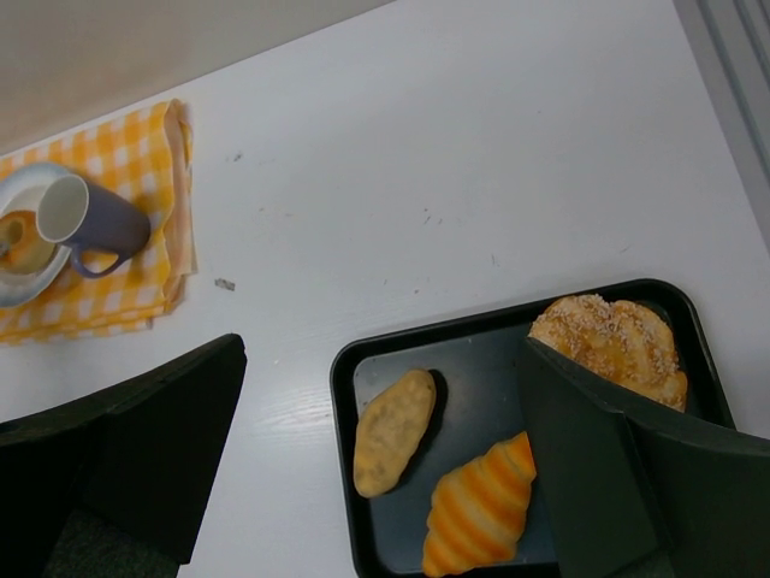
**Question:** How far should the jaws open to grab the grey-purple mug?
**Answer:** To grasp the grey-purple mug, the gripper must open about 82 mm.

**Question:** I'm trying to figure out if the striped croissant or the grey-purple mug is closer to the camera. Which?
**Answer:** Looking at the striped croissant and the grey-purple mug, what sits nearer the lens is the striped croissant.

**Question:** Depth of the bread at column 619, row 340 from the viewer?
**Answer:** The distance from the camera to the bread at column 619, row 340 is 358 mm.

